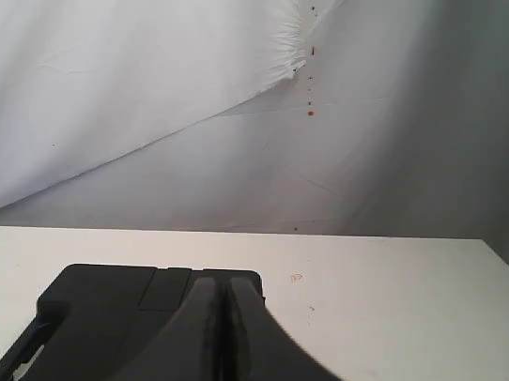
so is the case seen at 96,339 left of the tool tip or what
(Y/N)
Y
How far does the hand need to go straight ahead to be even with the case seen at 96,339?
22.5 cm
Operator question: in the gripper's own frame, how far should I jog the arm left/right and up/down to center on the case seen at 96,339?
9.9 cm to the left, then 16.6 cm down
